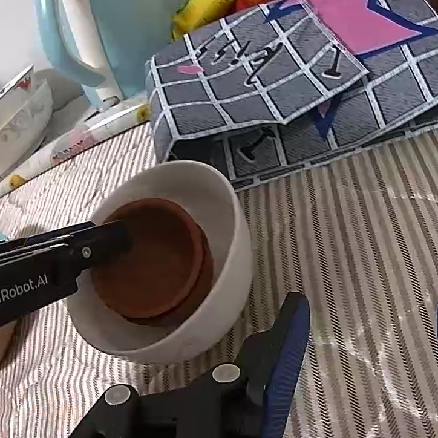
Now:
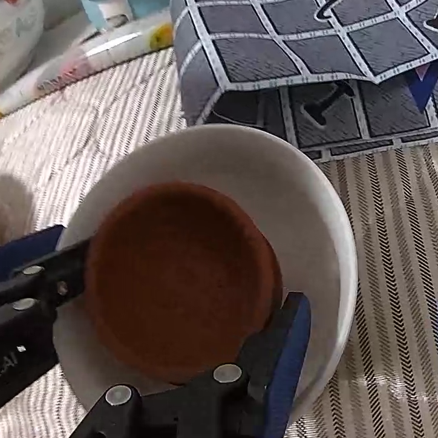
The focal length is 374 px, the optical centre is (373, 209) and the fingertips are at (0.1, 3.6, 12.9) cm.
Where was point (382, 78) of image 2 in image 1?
[289, 120]
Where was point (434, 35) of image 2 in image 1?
[328, 81]
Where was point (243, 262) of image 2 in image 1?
[198, 259]
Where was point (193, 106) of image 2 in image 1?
[160, 154]
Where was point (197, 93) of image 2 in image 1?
[162, 146]
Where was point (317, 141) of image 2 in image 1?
[249, 172]
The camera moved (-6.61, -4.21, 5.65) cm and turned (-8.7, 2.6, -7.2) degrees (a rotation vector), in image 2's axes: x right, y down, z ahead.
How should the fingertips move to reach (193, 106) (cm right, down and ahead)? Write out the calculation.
Same point in image 1: (160, 154)
Lens distortion: too large to triangulate
Depth by eye ~ 15.0 cm
Right of the camera ~ -8.1 cm
Down from the camera ~ -4.6 cm
Offset = (right, down, depth) - fingertips = (-8.1, -4.6, 15.0) - (0.1, 3.6, 12.9) = (-8.2, -8.2, 2.1) cm
Between the fingers? no
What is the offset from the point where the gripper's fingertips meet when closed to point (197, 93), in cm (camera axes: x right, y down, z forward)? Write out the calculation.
Same point in image 1: (162, 146)
Lens distortion: too large to triangulate
Depth by eye ~ 14.9 cm
Right of the camera ~ -7.9 cm
Down from the camera ~ -5.2 cm
Offset = (right, down, depth) - fingertips = (-7.9, -5.2, 14.9) - (0.1, 3.6, 12.9) = (-8.0, -8.8, 2.0) cm
Between the fingers? no
